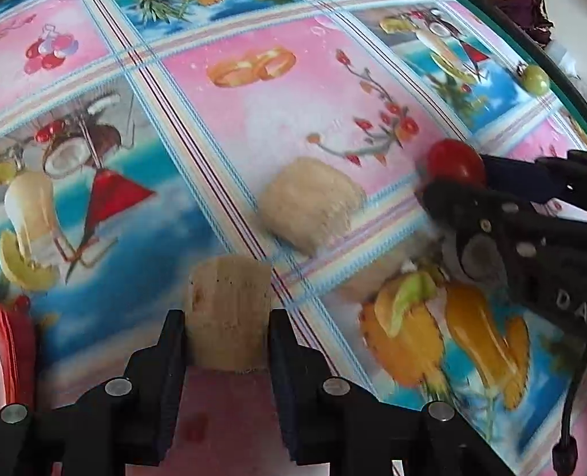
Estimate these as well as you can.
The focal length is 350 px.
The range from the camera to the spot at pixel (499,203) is 0.12 meters.
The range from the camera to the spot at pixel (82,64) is 0.16 meters.
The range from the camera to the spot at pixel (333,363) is 0.13 meters.
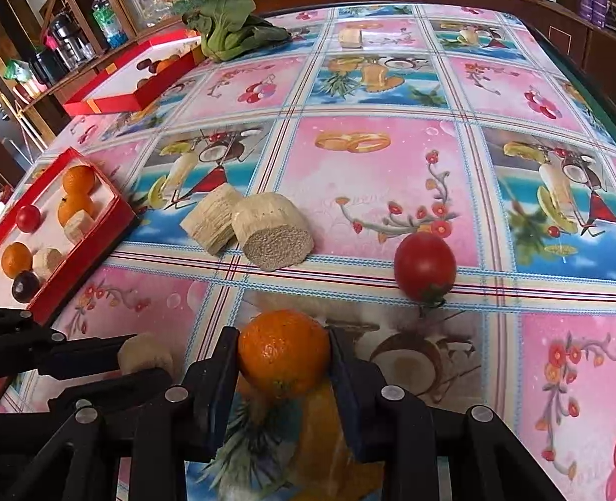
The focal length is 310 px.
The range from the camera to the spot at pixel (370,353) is 0.13 meters.
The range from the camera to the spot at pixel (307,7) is 0.45 meters.
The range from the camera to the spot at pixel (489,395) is 0.11 meters.
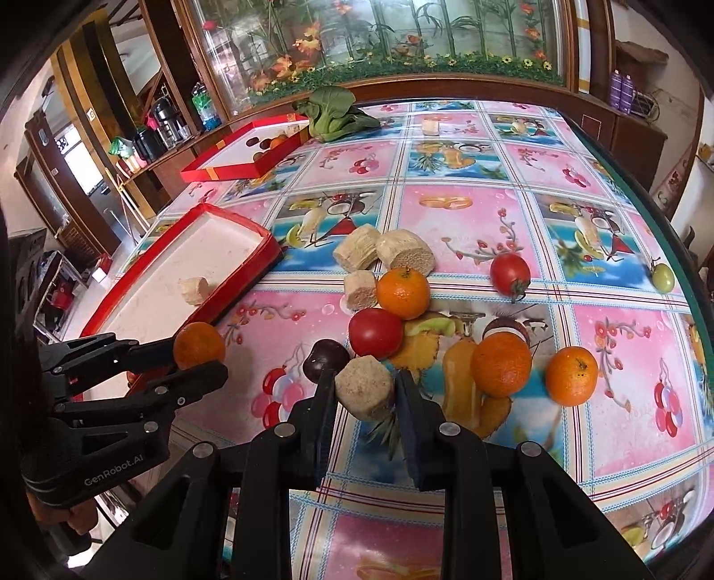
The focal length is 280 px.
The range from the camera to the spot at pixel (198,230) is 0.33 meters.
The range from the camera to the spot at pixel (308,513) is 0.12 meters.
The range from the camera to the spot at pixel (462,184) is 0.27 meters.
